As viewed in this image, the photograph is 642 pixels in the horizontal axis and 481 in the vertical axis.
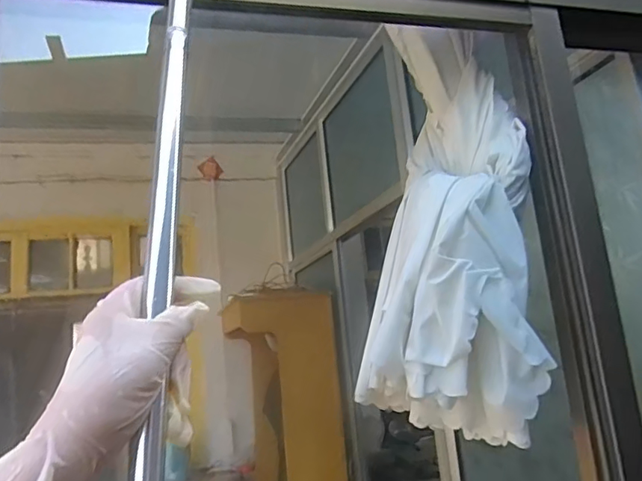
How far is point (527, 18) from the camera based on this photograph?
2.440 feet

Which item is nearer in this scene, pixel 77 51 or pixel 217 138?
pixel 77 51

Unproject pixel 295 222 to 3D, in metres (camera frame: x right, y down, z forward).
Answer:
(-0.140, -0.095, 2.846)

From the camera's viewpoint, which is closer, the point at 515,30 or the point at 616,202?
the point at 515,30

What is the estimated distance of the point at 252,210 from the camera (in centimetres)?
287.8

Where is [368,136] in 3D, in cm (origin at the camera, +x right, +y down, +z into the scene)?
(18.1, -40.4, 204.7)

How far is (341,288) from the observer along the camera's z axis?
7.077ft

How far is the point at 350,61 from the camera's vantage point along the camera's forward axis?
195.0cm

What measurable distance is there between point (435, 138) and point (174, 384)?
1.980 feet

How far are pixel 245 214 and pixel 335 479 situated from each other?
144.4cm

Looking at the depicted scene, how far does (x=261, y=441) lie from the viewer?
2531mm

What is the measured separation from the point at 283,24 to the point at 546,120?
4.010 feet

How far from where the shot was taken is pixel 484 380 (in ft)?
2.212

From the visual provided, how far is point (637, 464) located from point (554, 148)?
39.5cm

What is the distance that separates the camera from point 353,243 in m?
2.108

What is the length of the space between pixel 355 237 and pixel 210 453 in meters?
1.321

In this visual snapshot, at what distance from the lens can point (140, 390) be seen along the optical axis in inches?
11.99

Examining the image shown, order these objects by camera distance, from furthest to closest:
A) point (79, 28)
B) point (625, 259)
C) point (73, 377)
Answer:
point (79, 28) → point (625, 259) → point (73, 377)

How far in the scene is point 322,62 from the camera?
2.312 m

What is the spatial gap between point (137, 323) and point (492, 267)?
1.537 ft

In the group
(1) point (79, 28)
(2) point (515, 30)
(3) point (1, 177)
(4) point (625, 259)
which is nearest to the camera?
(2) point (515, 30)

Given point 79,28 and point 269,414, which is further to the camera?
point 269,414

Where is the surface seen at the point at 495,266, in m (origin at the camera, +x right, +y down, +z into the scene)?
(0.215, 0.032, 0.662)
